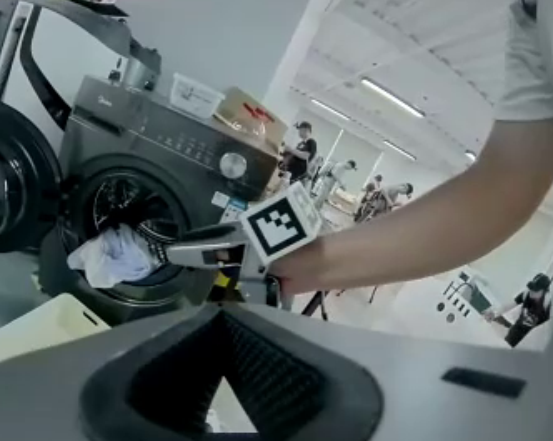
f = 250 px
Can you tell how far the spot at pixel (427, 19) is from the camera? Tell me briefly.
Somewhere near 6.1 ft.
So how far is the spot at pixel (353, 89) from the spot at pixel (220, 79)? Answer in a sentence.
I get 10.6 ft.
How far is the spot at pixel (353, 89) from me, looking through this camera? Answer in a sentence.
I'd say 13.5 ft.
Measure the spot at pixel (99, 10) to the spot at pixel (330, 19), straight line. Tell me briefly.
Best guess: 9.2 ft.
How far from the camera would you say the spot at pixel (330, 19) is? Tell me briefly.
8.1 ft from the camera.
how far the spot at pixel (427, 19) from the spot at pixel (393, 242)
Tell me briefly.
Somewhere around 9.2 ft.
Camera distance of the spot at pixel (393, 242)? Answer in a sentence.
I'd estimate 0.9 ft.
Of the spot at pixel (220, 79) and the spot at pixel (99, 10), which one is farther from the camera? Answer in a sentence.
The farther one is the spot at pixel (220, 79).
